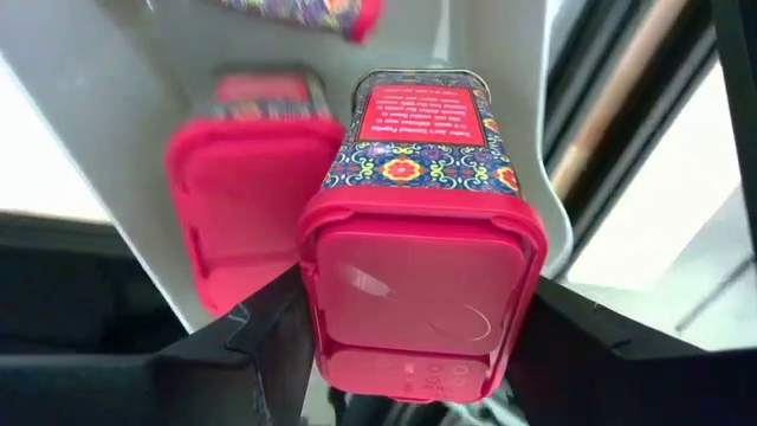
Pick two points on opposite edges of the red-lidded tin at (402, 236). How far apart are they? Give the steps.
Actual size ≈ 4.5 cm
Edge pixels: (301, 236), (544, 236)
Apparent size = 544 − 301 = 243 px
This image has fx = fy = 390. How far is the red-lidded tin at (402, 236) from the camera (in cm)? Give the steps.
Depth = focal length × actual size ÷ apparent size = 390 × 4.5 ÷ 243 = 7.2 cm
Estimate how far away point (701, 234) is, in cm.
27.8
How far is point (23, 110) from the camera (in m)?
0.163
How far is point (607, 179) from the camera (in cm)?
22.6
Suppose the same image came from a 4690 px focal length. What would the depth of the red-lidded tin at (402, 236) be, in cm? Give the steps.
Depth = focal length × actual size ÷ apparent size = 4690 × 4.5 ÷ 243 = 86.9 cm
